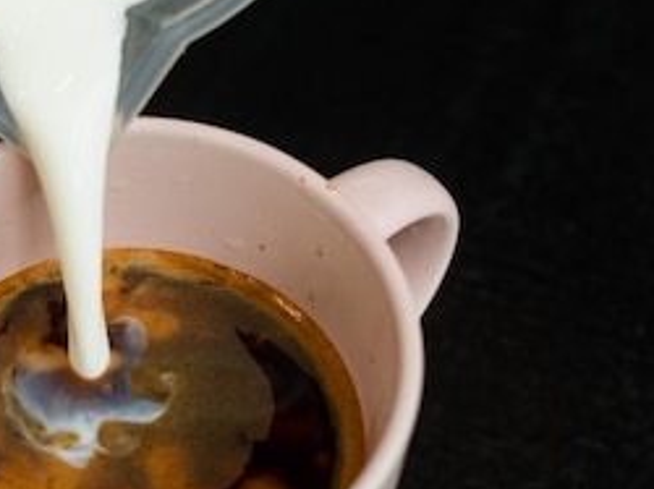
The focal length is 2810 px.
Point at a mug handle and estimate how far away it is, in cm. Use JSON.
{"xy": [406, 218], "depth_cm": 42.7}
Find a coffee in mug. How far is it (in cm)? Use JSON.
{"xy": [137, 432], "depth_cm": 44.3}
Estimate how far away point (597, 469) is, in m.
0.476
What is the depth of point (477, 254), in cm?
50.7
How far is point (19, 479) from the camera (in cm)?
43.6
